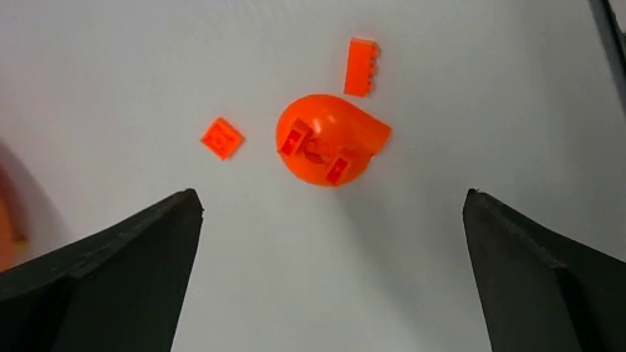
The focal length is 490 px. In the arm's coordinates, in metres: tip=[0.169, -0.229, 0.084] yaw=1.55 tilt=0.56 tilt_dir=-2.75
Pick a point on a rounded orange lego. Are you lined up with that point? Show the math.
Rounded orange lego: at (329, 141)
Going straight down, the gripper lands at: (378, 124)
Error right in the image ≈ -0.022 m
Error up in the image ≈ -0.007 m
Image right, in the arm's axes = (cos(yaw), sin(yaw)) = (cos(1.55), sin(1.55)) = (0.021, 1.000)
Image up, in the arm's axes = (-sin(yaw), cos(yaw)) = (-1.000, 0.021)
Move = error right · image right + error up · image up = -0.022 · (0.021, 1.000) + (-0.007) · (-1.000, 0.021) = (0.007, -0.022) m
Target = tip + move = (0.169, -0.229) + (0.007, -0.022) = (0.176, -0.251) m
Length of the move = √(0.007² + (-0.022)²) = 0.023 m
Lined up (within 0.02 m)? 0.023 ≥ 0.02, so no
